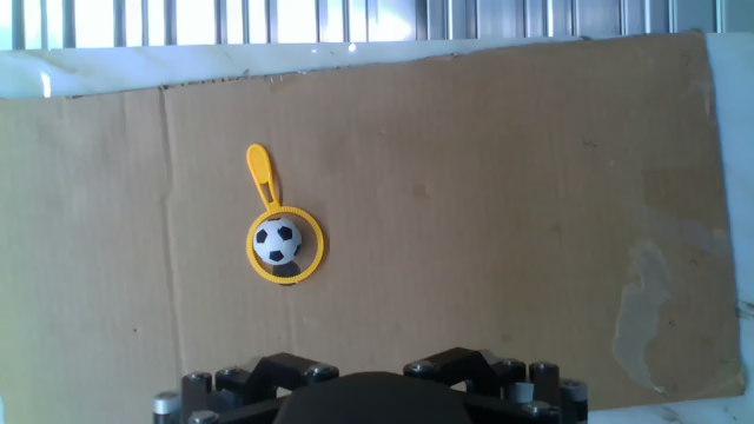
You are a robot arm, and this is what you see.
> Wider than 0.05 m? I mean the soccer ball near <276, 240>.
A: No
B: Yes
A
